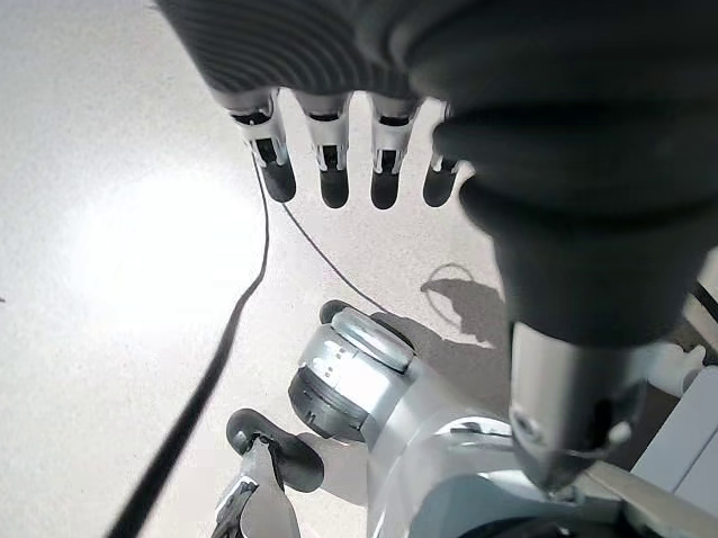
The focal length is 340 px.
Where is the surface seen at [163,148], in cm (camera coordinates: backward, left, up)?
(-59.8, 32.9, 20.1)

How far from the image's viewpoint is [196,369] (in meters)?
0.580

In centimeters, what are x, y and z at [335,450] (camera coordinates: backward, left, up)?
(-63.8, 4.5, -35.0)

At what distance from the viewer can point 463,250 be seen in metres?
0.713

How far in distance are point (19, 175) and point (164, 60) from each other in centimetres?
30.4

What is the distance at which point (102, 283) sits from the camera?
57.6cm

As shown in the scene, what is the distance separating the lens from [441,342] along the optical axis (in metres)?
0.692

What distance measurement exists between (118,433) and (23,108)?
558 mm

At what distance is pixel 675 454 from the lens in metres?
0.555

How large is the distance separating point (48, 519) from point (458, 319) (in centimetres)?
81.1

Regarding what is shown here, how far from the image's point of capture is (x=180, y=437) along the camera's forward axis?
22.41 inches

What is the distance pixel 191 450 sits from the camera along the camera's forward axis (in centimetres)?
57.0

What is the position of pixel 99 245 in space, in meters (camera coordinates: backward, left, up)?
(-0.579, 0.433, 0.037)

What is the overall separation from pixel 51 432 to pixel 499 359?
81.9 centimetres

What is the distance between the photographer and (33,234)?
571 mm

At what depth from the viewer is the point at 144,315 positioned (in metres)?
0.578

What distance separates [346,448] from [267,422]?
167 millimetres

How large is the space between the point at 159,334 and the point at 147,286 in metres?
0.084
